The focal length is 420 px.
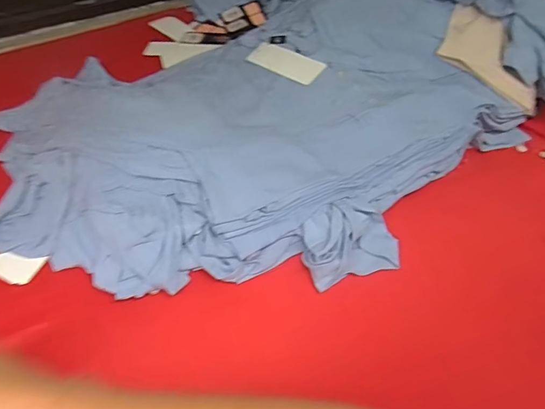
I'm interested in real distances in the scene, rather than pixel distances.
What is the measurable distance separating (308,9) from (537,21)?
31.6cm

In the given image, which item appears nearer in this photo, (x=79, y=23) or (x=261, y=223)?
(x=261, y=223)

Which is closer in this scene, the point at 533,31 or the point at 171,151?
the point at 171,151

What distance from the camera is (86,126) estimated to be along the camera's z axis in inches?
18.74

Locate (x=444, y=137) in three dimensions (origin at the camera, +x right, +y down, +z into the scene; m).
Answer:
(0.215, -0.084, 0.550)

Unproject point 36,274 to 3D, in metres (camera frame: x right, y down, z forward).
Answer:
(-0.249, 0.074, 0.425)

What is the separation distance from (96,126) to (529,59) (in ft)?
1.869

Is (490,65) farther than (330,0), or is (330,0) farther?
(330,0)

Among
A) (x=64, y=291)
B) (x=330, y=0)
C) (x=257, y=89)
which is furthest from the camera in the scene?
(x=330, y=0)

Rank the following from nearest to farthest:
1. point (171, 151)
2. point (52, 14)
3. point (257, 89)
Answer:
1. point (171, 151)
2. point (257, 89)
3. point (52, 14)

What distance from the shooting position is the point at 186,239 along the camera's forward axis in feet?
1.430

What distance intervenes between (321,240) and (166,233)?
16.1 cm

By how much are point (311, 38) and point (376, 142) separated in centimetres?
22.8

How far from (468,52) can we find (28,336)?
0.640 metres

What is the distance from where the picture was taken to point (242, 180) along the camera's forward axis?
1.544ft

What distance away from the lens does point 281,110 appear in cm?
55.6

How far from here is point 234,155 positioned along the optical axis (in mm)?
488

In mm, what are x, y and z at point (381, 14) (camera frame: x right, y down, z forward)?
(164, -288, 651)

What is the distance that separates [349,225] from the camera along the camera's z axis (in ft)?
1.477

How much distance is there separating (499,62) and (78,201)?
57.3 centimetres

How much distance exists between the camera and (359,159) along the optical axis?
20.29 inches

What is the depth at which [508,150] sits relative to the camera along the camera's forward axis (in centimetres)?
60.8

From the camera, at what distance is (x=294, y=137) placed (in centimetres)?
52.8
